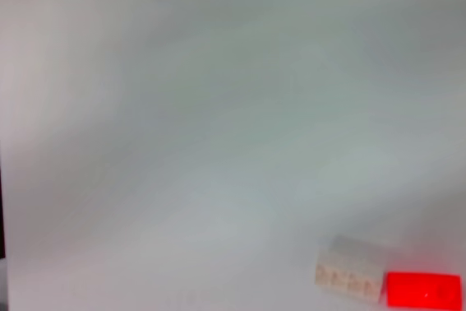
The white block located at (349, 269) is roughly 1.2 in across.
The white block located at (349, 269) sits 9.6 in from the camera.
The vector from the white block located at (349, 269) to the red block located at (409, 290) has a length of 1.1 in.
